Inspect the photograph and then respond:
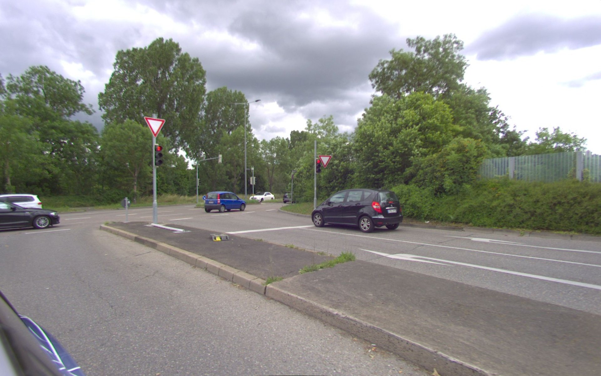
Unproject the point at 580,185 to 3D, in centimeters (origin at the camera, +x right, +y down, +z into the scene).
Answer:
(878, -3, 964)

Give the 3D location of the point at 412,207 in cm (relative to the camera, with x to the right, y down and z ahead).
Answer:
(503, 87, 1342)

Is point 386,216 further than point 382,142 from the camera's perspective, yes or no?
No

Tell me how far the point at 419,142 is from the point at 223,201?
14.0 metres

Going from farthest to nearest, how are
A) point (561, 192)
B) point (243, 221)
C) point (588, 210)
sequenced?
point (243, 221), point (561, 192), point (588, 210)

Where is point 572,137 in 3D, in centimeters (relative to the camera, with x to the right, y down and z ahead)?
(1010, -177, 1140)

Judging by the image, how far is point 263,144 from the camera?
199 feet

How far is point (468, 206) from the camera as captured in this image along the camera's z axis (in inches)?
449

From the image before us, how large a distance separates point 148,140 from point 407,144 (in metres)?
30.3

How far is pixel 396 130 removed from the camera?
16748 millimetres

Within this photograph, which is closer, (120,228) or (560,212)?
(560,212)

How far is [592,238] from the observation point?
8.40m

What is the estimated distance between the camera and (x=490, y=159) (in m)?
12.3

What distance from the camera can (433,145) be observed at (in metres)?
15.6

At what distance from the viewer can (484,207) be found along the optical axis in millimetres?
11228

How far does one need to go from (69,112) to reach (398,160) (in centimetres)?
4754

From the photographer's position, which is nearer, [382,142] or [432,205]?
[432,205]

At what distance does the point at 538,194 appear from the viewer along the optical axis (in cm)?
1013

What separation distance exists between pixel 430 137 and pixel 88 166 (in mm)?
36974

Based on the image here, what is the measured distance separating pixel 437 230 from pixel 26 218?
1723 cm

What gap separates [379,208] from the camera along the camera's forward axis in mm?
11082

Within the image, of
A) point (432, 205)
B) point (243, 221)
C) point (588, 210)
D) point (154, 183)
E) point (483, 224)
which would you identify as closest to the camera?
point (588, 210)

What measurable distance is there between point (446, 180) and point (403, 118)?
5.82m
